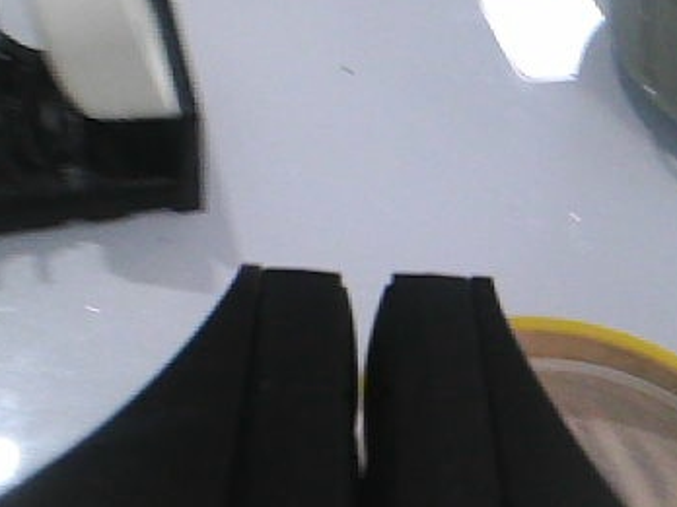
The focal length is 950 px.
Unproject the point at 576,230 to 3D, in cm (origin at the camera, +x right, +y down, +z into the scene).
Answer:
(14.3, -1.4, 57.3)

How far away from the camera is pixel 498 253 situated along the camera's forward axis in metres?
0.557

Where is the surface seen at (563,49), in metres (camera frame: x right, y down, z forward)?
(0.161, -0.145, 0.666)

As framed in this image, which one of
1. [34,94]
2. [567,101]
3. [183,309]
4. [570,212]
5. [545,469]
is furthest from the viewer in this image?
[567,101]

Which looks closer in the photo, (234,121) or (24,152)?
(24,152)

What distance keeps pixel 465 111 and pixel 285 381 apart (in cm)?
54.1

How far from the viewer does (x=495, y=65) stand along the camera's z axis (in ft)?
2.126

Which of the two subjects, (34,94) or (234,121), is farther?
(234,121)

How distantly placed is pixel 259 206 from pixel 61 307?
4.80 inches

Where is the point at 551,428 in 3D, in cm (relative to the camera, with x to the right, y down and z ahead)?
(2.0, 1.6, 9.0)

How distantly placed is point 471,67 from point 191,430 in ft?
1.923

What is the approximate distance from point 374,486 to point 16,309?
44.3 centimetres

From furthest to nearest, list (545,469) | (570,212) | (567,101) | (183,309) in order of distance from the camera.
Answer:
(567,101)
(570,212)
(183,309)
(545,469)

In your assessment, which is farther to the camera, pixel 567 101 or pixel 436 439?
pixel 567 101

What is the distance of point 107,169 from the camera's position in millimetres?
523

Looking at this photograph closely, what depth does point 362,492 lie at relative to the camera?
0.284ft

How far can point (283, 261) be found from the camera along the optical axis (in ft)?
1.761

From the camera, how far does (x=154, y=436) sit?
0.274 ft

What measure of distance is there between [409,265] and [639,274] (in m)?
0.136

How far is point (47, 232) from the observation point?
1.723ft

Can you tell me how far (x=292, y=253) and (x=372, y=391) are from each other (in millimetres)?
438

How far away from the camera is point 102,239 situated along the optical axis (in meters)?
0.527

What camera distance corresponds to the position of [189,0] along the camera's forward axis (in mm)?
644
